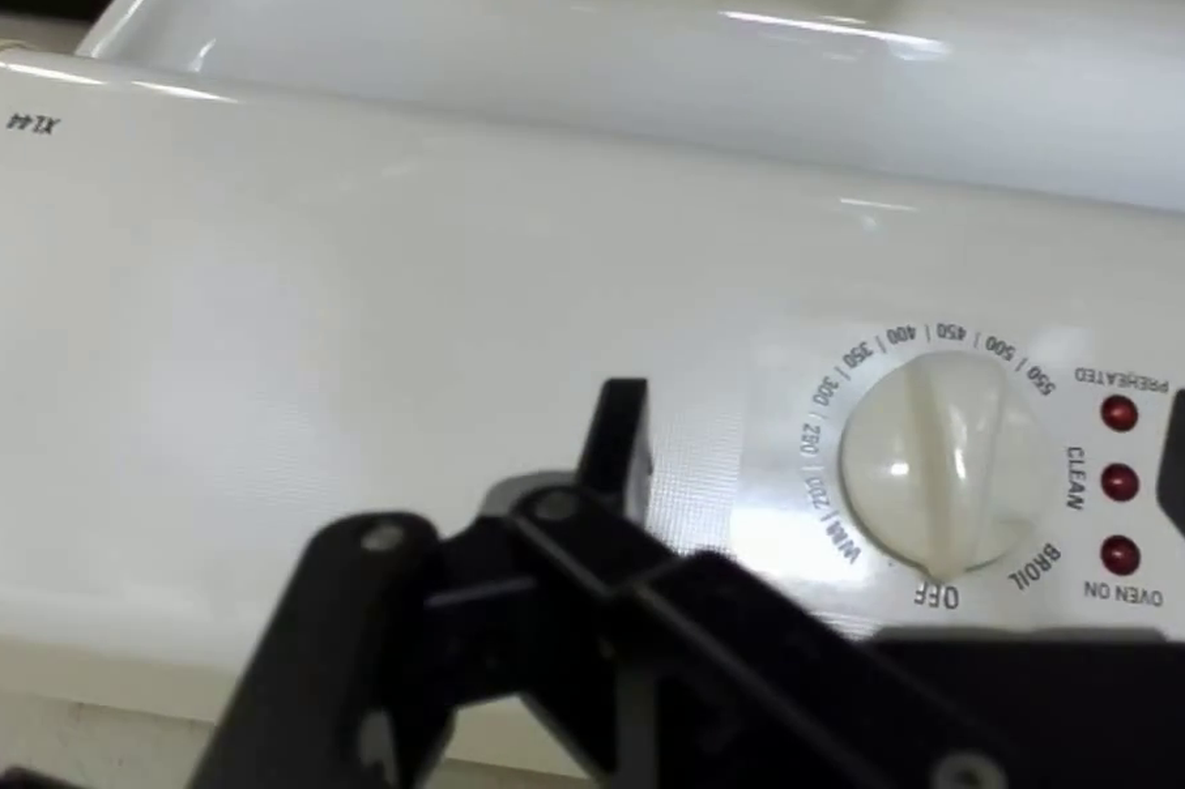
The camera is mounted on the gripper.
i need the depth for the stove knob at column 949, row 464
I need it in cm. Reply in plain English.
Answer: The stove knob at column 949, row 464 is at a depth of 23.1 centimetres.
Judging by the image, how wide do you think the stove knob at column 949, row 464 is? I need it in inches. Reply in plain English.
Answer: The width across the stove knob at column 949, row 464 works out to 2.1 inches.
